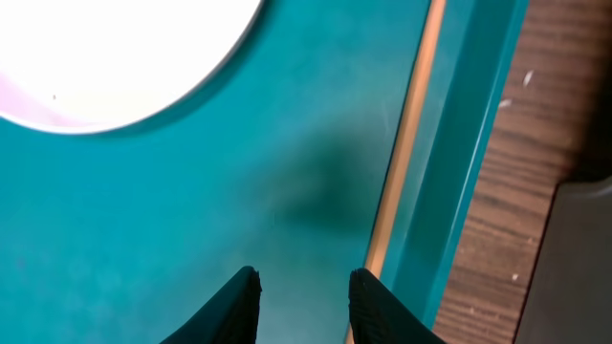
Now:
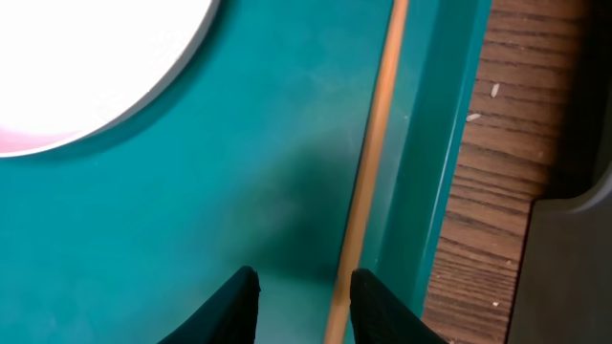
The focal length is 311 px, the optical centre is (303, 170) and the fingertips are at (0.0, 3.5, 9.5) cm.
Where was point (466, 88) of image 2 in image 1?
[500, 77]
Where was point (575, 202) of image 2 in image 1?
[597, 186]
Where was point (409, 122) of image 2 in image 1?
[443, 108]
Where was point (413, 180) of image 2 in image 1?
[445, 162]
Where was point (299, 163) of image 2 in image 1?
[330, 140]
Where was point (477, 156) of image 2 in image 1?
[507, 141]
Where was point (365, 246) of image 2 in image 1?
[397, 220]
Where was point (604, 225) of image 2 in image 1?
out of view
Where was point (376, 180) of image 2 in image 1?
[409, 160]
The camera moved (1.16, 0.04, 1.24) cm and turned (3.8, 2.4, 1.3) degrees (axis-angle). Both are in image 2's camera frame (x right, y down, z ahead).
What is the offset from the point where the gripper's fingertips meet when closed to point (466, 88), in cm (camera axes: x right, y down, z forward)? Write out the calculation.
In image 1: (500, 77)
Lens distortion: small, but the point shifts too little to triangulate reliably
Estimated depth ≈ 11.4 cm
Right of the camera = (x - centre x) × depth / focal length = (466 - 303) × 11.4 / 311 = 6.0 cm
Down from the camera = (y - centre y) × depth / focal length = (88 - 170) × 11.4 / 311 = -3.0 cm
From the fingertips = (right, down, depth) - fingertips = (6.0, -3.0, 11.4) - (0.0, 3.5, 9.5) = (6.0, -6.5, 1.9) cm
Would closing now pinch that exact spot? no
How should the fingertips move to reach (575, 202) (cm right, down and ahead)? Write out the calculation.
In image 1: (597, 186)
Lens distortion: small
With the camera's turn undone = (597, 186) rotated by (-3.8, -2.4, -1.3) degrees = (575, 199)
Disparity in y = 199 - 202 = -3 px, too small to triangulate
Estimated depth ≈ 10.6 cm
Right of the camera = (x - centre x) × depth / focal length = (575 - 303) × 10.6 / 311 = 9.3 cm
Down from the camera = (y - centre y) × depth / focal length = (202 - 170) × 10.6 / 311 = 1.1 cm
From the fingertips = (right, down, depth) - fingertips = (9.3, 1.1, 10.6) - (0.0, 3.5, 9.5) = (9.3, -2.4, 1.1) cm
Would closing now pinch that exact spot? no
